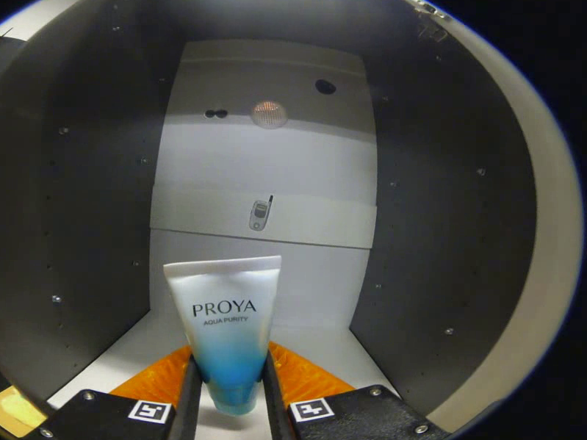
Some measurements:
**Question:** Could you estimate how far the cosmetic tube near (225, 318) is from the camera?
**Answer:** Roughly 9.1 cm.

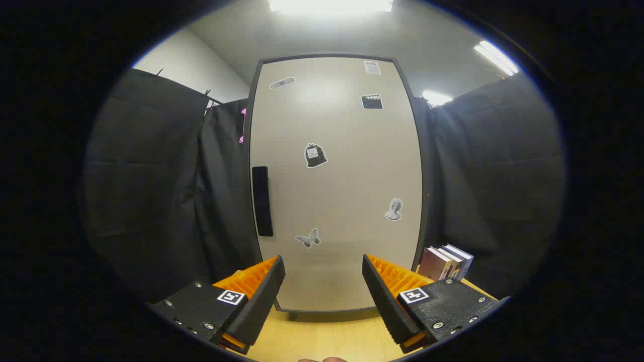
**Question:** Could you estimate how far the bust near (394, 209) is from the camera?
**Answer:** Roughly 29.0 cm.

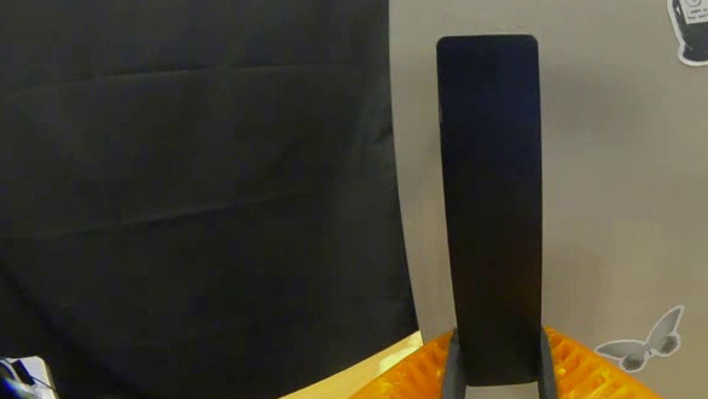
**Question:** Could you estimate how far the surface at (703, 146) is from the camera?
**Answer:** Roughly 12.2 cm.

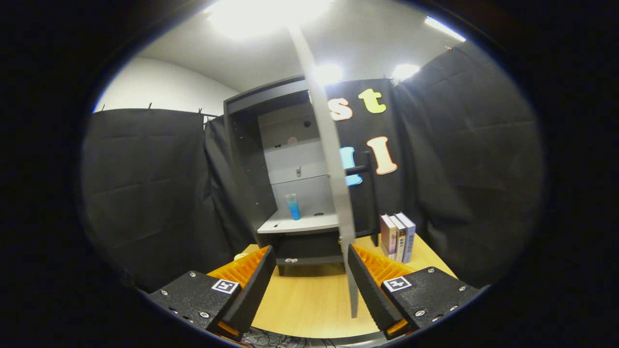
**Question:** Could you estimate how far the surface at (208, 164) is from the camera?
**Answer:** Roughly 106.7 cm.

